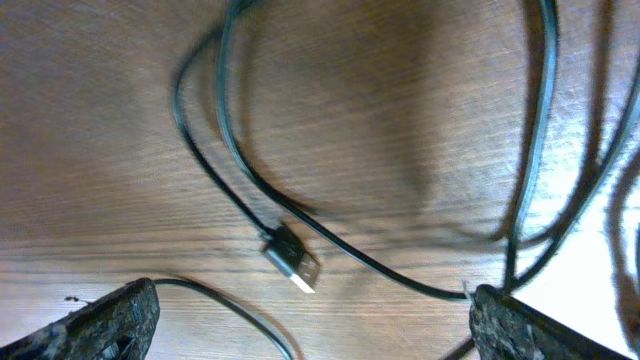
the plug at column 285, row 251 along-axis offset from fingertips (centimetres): 4
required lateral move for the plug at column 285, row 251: left
